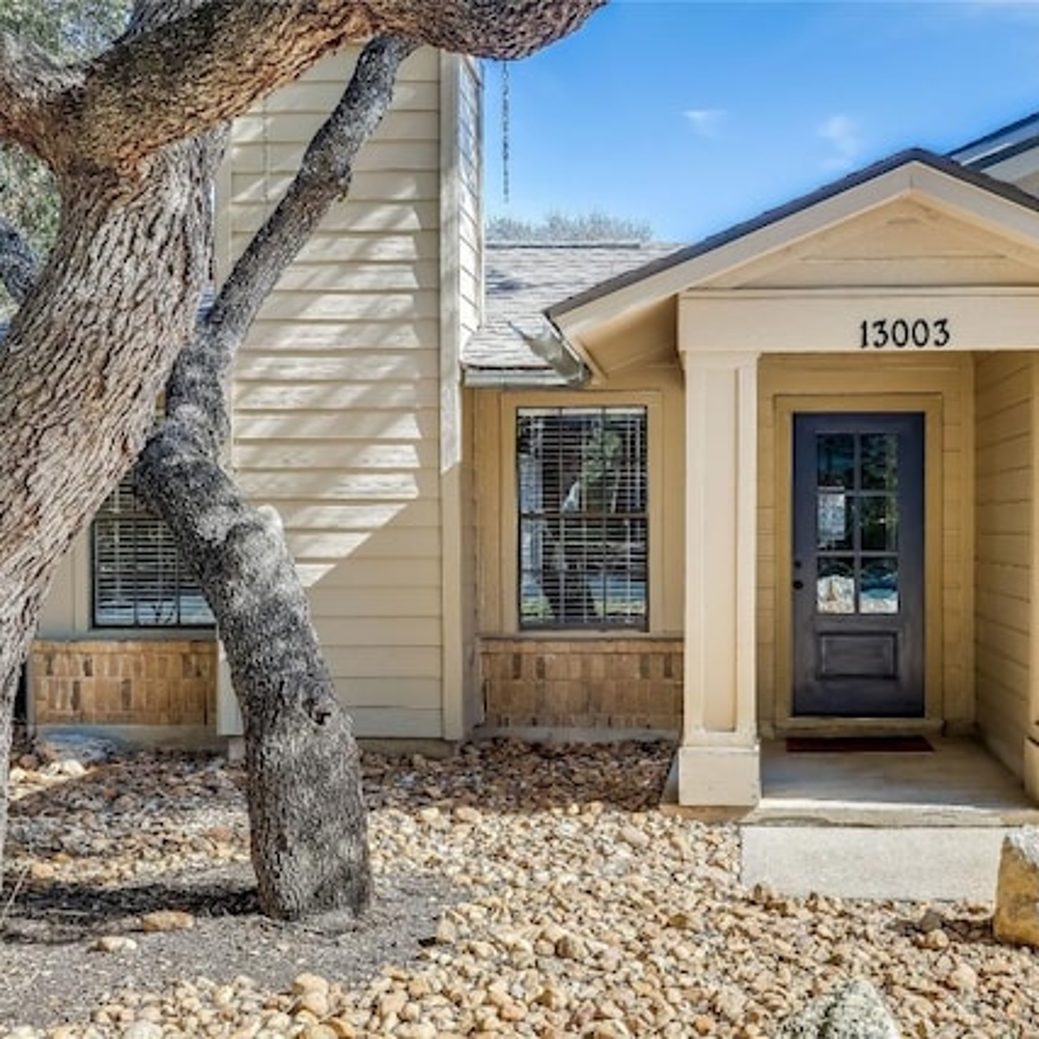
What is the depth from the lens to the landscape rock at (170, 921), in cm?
395.5
